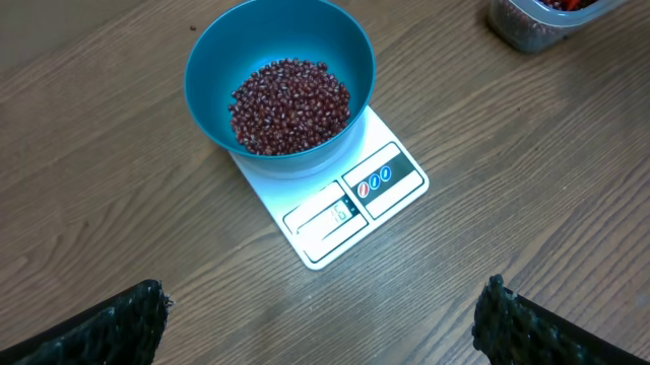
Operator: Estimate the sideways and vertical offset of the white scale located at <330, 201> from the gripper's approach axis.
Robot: right by 0.005 m, down by 0.090 m
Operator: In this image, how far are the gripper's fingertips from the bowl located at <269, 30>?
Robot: approx. 0.313 m
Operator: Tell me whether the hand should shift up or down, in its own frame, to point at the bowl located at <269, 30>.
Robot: up
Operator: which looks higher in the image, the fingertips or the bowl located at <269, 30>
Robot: the bowl located at <269, 30>
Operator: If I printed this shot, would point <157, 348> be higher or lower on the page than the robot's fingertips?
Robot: lower
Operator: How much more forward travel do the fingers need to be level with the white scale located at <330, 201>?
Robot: approx. 0.219 m
